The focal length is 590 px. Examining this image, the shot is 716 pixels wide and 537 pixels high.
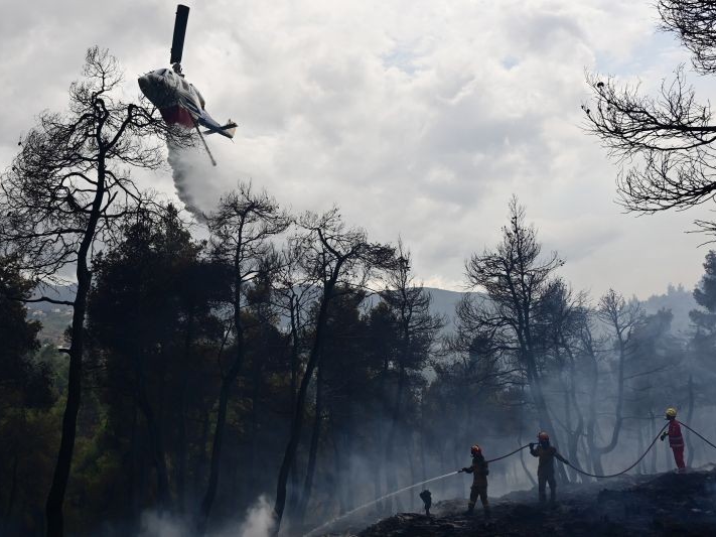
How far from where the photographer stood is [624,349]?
97.7ft

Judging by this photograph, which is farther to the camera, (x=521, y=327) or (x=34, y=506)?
(x=34, y=506)

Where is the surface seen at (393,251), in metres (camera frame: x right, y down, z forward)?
(1.23, -0.59, 20.55)

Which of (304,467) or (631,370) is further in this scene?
(631,370)

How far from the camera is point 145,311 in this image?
71.3 ft

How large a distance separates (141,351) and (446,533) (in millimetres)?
12629

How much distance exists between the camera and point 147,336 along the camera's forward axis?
22260 mm

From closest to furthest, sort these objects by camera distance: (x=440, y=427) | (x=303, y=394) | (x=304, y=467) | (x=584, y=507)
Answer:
(x=584, y=507), (x=303, y=394), (x=304, y=467), (x=440, y=427)

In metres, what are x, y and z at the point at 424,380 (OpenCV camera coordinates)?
(3.67, 6.17, 32.55)

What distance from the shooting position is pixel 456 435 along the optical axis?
41132mm

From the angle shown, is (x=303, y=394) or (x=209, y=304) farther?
(x=209, y=304)

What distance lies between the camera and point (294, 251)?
74.0ft

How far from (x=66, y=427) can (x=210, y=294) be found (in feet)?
35.2

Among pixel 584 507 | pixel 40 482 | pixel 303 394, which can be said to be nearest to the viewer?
pixel 584 507

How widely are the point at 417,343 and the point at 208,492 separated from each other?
14190 mm

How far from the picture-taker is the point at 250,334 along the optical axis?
28898 mm

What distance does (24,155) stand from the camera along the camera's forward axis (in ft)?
41.3

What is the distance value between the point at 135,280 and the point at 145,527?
10147 mm

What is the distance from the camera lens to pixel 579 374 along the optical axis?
3676cm

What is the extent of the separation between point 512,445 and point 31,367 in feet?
149

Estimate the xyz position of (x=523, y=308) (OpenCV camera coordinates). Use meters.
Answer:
(6.27, 1.53, 22.34)

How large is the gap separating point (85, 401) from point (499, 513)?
29609mm

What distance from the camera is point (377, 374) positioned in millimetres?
30552
